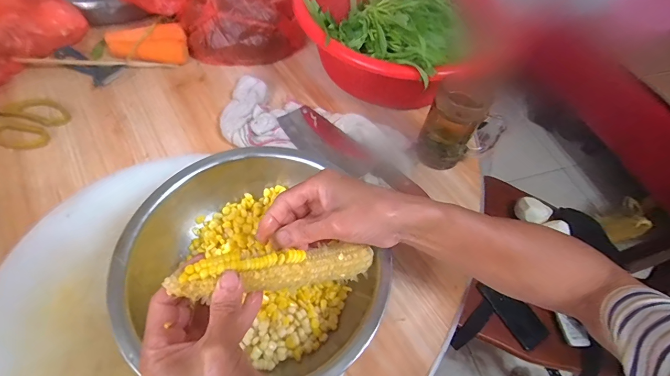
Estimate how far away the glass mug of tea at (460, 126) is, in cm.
53.0
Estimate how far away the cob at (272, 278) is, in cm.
32.3
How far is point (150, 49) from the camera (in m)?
0.66
